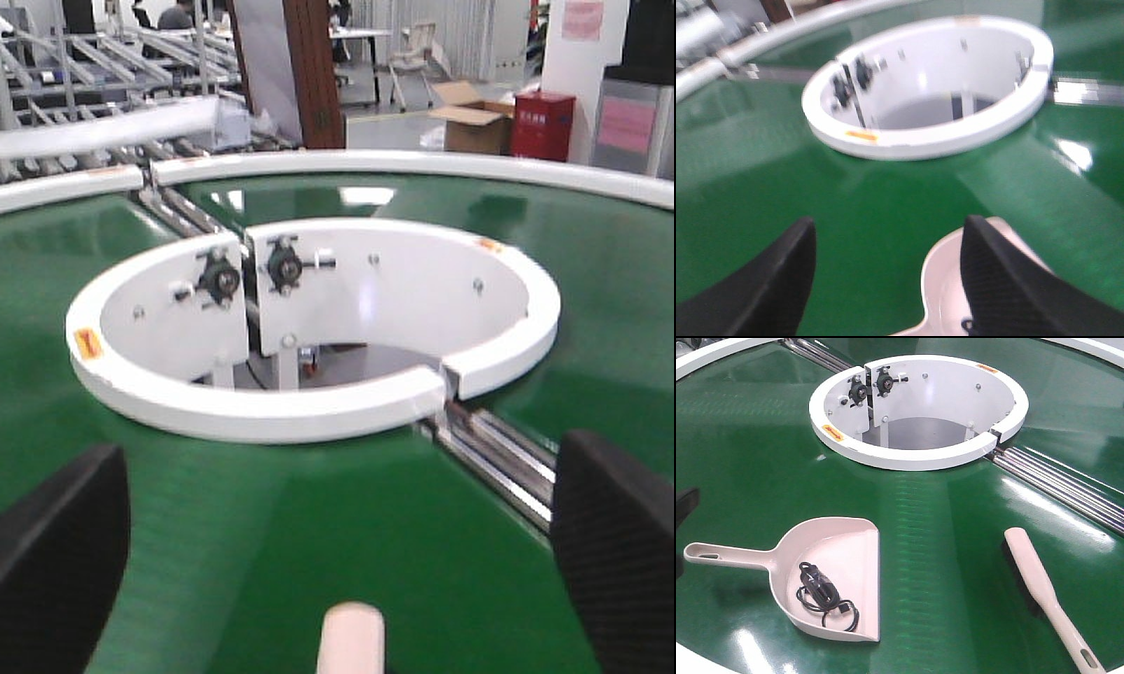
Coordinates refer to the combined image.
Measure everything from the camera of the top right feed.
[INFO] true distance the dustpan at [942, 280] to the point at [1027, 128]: 35cm.
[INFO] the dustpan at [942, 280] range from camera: 41cm.
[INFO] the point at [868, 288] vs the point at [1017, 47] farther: The point at [1017, 47].
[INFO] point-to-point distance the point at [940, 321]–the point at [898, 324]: 5cm.
